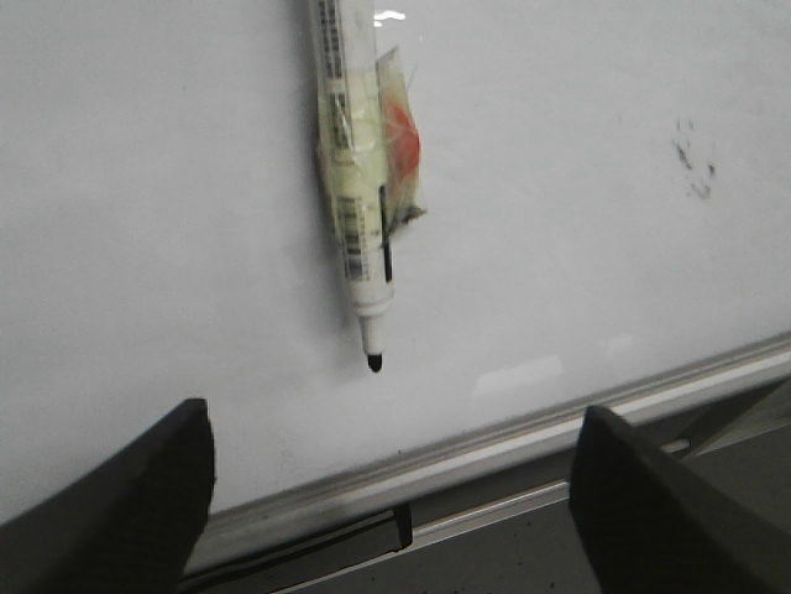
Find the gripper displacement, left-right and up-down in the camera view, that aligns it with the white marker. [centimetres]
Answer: 1.0 cm left; 4.5 cm up
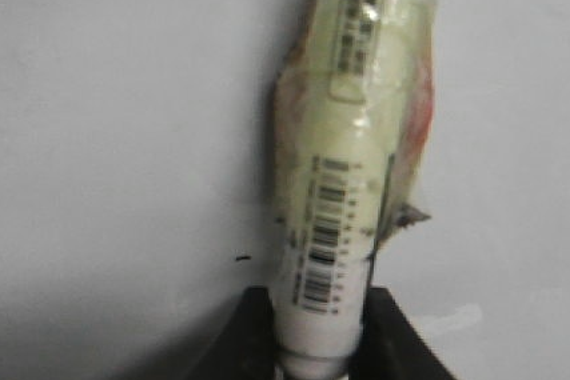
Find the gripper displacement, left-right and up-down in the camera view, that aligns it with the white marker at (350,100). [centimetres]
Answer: 0.5 cm right; 4.5 cm up
